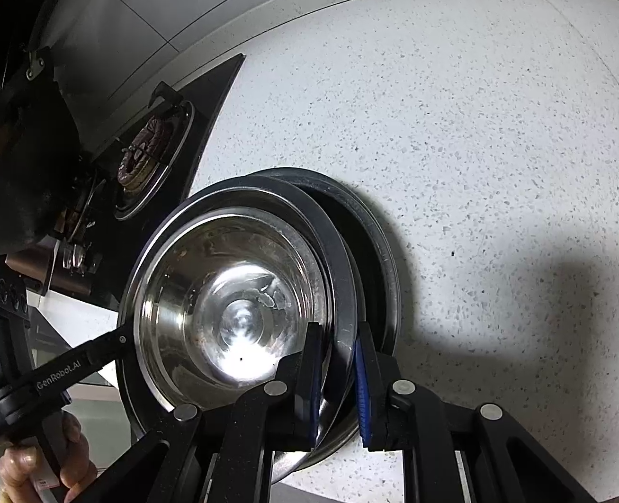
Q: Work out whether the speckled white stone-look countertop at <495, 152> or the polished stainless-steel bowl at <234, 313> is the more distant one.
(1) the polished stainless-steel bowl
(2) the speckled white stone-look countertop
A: 1
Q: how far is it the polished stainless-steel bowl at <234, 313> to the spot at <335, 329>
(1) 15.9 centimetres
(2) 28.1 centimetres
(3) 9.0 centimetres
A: 3
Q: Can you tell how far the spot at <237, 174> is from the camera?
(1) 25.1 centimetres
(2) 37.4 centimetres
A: 1
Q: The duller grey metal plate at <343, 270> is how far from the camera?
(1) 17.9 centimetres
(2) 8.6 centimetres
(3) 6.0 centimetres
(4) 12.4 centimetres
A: 4
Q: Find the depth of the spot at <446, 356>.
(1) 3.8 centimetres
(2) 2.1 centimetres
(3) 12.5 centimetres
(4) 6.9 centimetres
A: 3
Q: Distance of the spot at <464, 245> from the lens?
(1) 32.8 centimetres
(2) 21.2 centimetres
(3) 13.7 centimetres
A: 3
